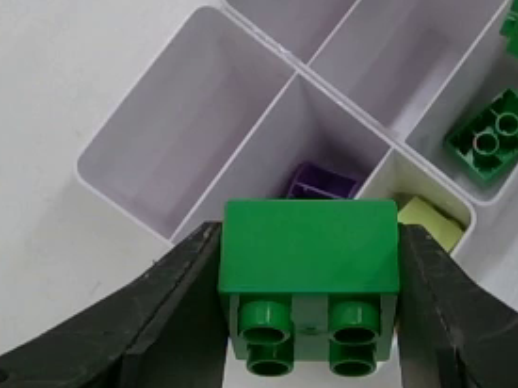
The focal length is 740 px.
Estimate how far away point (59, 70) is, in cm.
47.6
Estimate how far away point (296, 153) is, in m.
0.38
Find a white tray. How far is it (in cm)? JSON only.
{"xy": [353, 44], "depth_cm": 35.5}
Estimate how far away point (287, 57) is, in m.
0.33
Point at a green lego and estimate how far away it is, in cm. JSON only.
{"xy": [309, 270], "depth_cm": 12.7}
